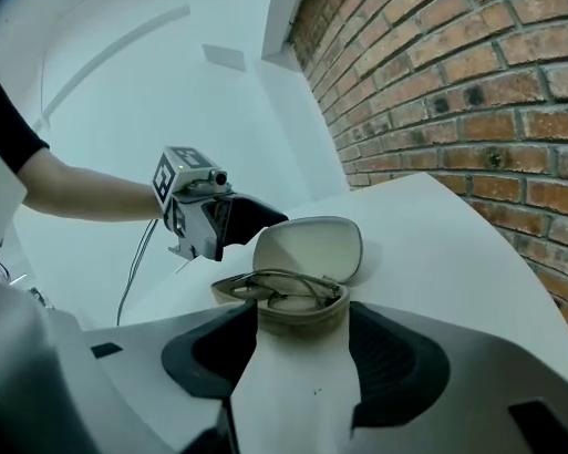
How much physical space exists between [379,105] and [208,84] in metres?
0.810

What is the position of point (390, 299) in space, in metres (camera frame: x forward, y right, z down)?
(0.126, 0.094, 0.066)

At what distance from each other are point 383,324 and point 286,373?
0.097 m

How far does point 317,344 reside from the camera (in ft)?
0.402

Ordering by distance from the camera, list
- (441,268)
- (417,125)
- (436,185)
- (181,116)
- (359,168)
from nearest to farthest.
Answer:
(441,268) < (436,185) < (417,125) < (359,168) < (181,116)

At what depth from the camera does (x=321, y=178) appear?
29.35 inches

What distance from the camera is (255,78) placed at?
1.980 ft

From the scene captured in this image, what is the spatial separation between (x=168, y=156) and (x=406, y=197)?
39.6 centimetres

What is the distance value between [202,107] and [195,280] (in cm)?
80.5

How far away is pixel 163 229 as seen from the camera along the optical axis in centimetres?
75.3

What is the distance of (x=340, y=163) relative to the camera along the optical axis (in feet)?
2.380

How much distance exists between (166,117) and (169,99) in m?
0.106

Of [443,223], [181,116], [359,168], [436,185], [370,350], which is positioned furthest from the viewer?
[181,116]

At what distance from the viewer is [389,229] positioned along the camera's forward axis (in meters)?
0.216

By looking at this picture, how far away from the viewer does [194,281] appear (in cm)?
37.3

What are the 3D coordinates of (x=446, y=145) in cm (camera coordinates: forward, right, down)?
(24.3, 35.1, -17.6)

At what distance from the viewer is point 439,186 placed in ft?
0.788

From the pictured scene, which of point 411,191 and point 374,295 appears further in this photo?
point 411,191

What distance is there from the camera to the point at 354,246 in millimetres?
166

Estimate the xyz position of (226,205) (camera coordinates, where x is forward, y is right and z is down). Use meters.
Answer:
(0.258, -0.091, -0.034)

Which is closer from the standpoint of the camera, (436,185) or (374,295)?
(374,295)

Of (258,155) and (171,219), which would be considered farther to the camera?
(258,155)

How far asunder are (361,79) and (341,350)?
2.010ft
